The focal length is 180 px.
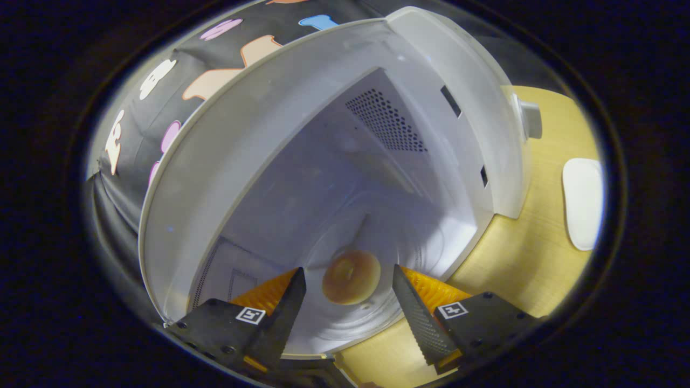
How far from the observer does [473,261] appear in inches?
5.79

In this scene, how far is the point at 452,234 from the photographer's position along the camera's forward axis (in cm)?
14.8

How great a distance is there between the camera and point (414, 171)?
0.14 m

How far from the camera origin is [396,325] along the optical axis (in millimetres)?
134

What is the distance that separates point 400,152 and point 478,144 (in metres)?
0.06

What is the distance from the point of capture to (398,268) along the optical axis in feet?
0.42

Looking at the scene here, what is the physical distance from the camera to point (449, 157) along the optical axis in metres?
0.09

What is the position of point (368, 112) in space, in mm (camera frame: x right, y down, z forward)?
(16, -67, 104)

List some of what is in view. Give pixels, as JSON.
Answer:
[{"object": "microwave", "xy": [302, 161]}, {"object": "doughnut", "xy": [351, 277]}, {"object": "glass turntable", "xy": [377, 318]}]

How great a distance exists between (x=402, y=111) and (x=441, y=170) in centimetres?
5.5

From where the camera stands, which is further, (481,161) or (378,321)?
(378,321)

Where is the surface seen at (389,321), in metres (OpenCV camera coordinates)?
(0.046, 0.147, 0.133)

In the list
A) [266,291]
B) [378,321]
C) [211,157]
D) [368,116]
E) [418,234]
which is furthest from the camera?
[418,234]

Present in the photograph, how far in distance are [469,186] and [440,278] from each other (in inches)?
4.01

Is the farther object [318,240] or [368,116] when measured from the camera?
[318,240]

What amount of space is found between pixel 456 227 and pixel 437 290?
89mm

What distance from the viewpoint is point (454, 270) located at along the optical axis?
14.2 cm

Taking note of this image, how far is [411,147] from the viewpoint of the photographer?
11.0 cm
